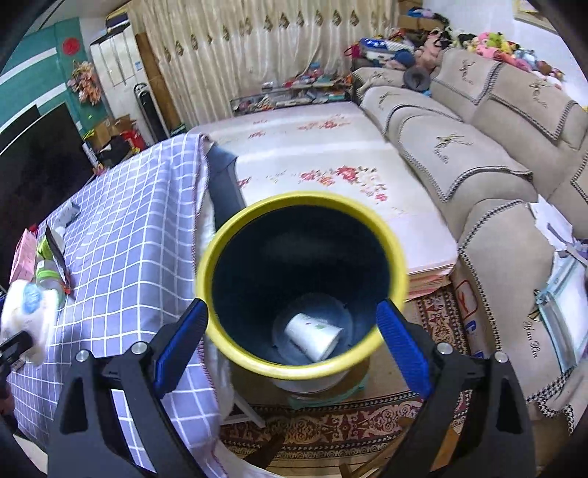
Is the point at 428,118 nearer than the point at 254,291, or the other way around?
the point at 254,291

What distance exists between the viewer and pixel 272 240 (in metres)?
0.334

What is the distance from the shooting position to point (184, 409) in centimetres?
14.0

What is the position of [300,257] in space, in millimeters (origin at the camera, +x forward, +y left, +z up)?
(370, -14, -26)

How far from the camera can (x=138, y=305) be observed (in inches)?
6.89

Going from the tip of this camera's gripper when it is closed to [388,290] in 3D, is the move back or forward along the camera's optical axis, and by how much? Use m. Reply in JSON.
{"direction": "forward", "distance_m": 0.090}

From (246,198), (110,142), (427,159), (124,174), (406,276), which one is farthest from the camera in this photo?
(110,142)

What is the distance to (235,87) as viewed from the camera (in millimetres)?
2142

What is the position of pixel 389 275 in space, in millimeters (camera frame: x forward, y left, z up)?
(226, -105, -37)

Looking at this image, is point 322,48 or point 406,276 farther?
point 322,48

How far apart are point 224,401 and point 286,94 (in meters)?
2.492

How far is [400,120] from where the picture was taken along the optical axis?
104.0cm

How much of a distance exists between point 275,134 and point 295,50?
4.469 feet

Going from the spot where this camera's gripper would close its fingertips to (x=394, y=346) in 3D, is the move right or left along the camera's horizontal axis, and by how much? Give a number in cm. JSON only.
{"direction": "right", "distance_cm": 4.4}

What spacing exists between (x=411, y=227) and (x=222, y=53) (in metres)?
2.591

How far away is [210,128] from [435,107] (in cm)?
203.3

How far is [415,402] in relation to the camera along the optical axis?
22.32 inches

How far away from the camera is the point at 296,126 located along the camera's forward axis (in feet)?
5.301

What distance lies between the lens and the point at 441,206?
79.8cm

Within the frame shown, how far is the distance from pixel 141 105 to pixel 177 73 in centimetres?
69.2

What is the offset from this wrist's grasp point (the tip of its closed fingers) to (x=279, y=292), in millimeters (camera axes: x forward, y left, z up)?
(291, 24, -61)

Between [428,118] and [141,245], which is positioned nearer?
[141,245]

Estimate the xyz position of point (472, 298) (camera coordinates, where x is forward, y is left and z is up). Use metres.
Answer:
(0.615, -0.663, -0.209)

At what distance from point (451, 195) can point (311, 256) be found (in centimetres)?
68.3

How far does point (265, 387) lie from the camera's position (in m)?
0.705

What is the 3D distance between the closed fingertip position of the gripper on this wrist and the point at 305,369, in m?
0.082

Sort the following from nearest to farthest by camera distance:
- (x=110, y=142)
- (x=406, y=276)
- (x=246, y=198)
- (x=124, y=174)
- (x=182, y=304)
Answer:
(x=406, y=276), (x=182, y=304), (x=124, y=174), (x=246, y=198), (x=110, y=142)
